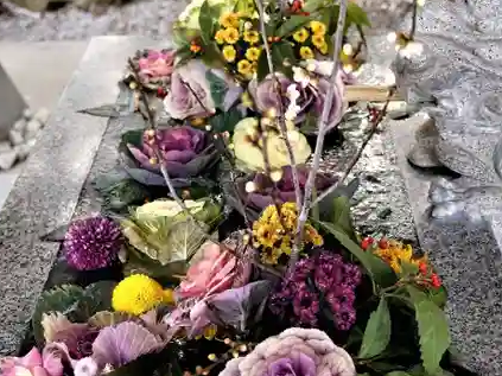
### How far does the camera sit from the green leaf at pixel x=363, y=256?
42.9 inches

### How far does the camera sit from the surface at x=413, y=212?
57.5 inches

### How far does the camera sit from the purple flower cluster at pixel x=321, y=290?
42.3 inches

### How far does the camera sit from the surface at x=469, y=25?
52.9 inches

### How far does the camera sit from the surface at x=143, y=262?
51.9 inches

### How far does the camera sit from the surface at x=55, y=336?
45.0 inches

